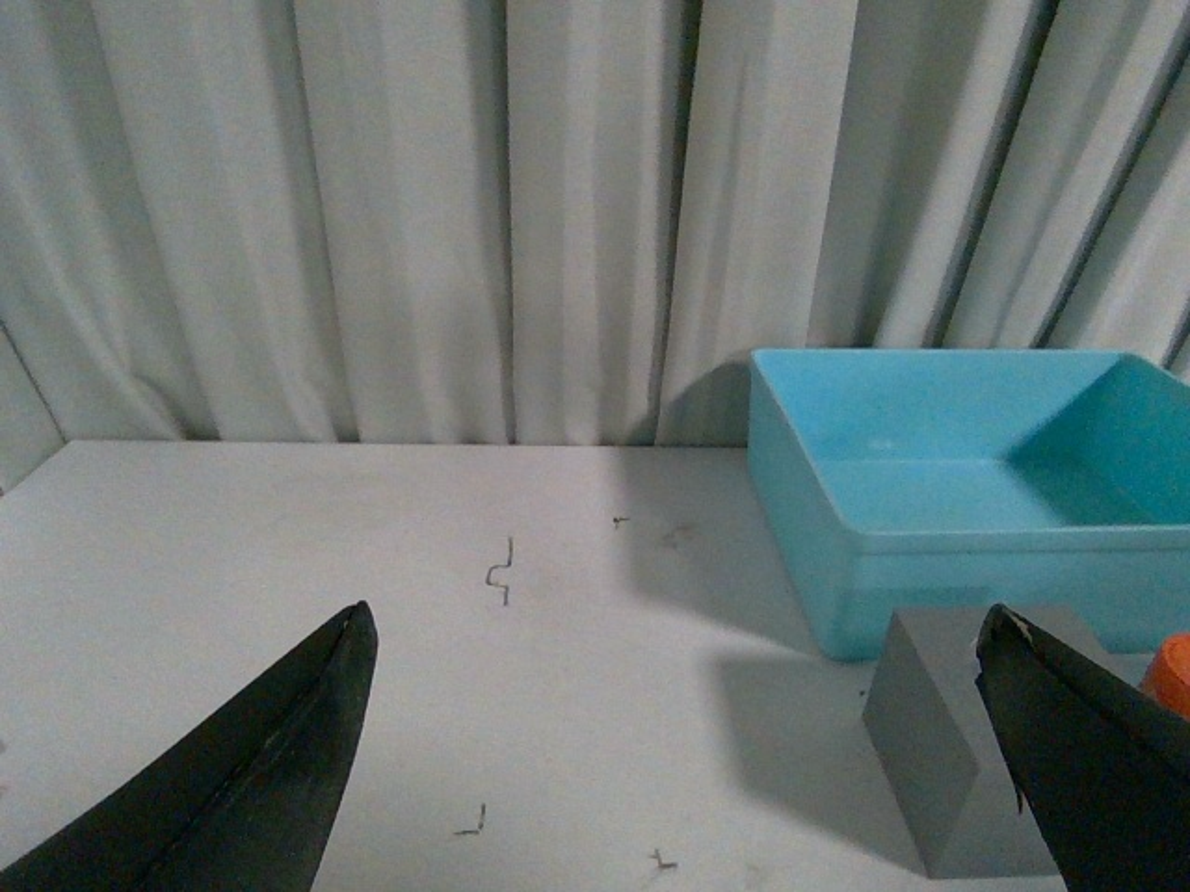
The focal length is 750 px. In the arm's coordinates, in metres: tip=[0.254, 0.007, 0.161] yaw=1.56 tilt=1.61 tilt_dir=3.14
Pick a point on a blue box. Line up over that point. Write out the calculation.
Blue box: at (1004, 578)
Where the gripper would land: below the image
Gap right in the image ≈ 0.217 m
Gap up in the image ≈ 0.240 m
Image right, in the arm's axes = (cos(yaw), sin(yaw)) = (cos(1.56), sin(1.56)) = (0.011, 1.000)
Image up, in the arm's axes = (-sin(yaw), cos(yaw)) = (-1.000, 0.011)
Move = gap right · image right + gap up · image up = 0.217 · (0.011, 1.000) + 0.240 · (-1.000, 0.011) = (-0.238, 0.220) m
Target = tip + move = (0.254, 0.007) + (-0.238, 0.220) = (0.016, 0.227) m
Distance to move = √((-0.238)² + 0.220²) = 0.324 m
Lined up to begin with (within 0.02 m)? 0.324 ≥ 0.02, so no
